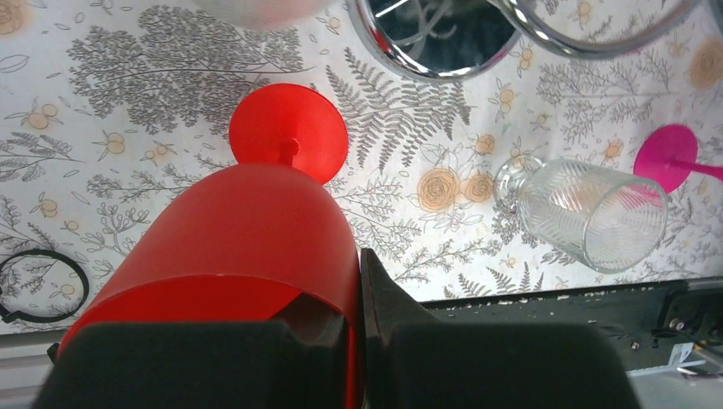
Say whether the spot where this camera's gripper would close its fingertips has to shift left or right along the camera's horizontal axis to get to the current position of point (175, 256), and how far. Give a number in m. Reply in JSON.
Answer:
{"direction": "left", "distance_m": 0.042}

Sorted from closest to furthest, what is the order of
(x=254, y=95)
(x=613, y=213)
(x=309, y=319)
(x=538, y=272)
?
(x=309, y=319) < (x=254, y=95) < (x=613, y=213) < (x=538, y=272)

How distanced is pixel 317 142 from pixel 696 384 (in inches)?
24.22

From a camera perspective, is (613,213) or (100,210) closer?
(613,213)

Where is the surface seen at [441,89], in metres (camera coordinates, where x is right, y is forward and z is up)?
(0.063, 0.298, 0.097)

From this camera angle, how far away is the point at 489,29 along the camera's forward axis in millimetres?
273

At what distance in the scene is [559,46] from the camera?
30.8 centimetres

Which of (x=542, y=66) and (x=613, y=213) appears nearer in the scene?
(x=613, y=213)

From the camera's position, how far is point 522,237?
0.362 meters

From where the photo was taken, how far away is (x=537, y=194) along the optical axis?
27.0cm

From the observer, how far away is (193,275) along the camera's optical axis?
0.264 feet

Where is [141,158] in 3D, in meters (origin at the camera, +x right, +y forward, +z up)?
(-0.163, 0.267, 0.036)

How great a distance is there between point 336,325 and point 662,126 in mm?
424

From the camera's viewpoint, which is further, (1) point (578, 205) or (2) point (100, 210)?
(2) point (100, 210)

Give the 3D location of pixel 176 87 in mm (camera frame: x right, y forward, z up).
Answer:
(-132, 258, 86)

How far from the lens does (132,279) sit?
0.274 feet

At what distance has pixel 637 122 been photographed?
0.349 metres

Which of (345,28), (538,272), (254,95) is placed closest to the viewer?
(254,95)

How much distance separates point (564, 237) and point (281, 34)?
24.3cm

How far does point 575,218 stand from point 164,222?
0.767 feet

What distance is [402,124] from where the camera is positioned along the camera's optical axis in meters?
0.301

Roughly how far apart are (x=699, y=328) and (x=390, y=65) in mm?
496

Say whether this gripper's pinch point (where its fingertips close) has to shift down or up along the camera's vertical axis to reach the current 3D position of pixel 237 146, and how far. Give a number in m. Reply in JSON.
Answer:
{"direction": "up", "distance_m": 0.057}

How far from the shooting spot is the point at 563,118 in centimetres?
33.1

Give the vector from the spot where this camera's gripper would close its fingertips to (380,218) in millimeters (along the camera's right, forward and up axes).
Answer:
(17, 173, 10)

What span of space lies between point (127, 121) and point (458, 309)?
331mm

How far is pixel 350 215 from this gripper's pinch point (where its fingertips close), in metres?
0.167
